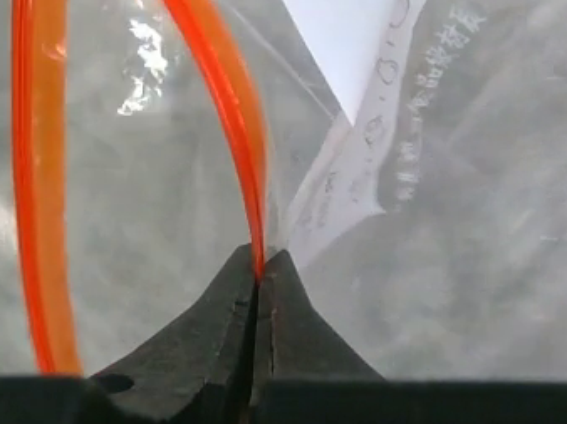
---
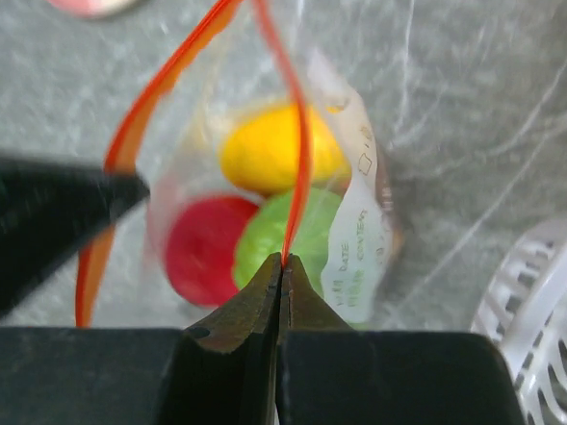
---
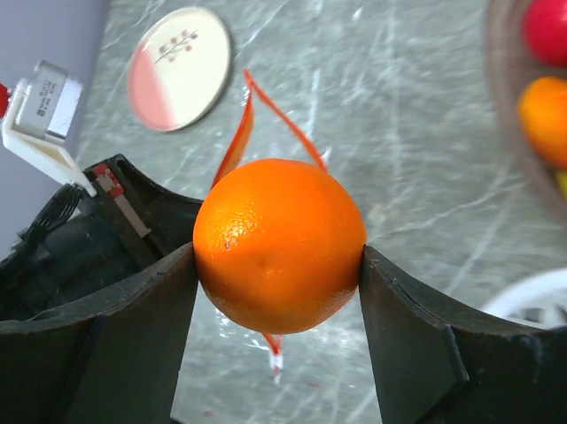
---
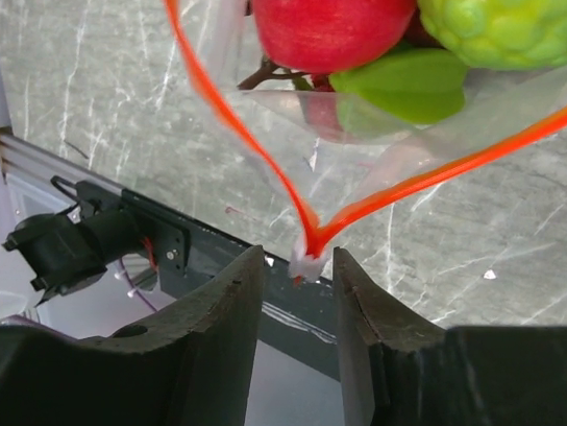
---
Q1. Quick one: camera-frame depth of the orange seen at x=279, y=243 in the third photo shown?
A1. 12.3 cm

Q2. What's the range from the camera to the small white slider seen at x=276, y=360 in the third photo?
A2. 45.5 cm

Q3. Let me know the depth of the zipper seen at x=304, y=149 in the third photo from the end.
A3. 21.5 cm

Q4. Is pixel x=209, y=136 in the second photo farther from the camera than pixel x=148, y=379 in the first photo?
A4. Yes

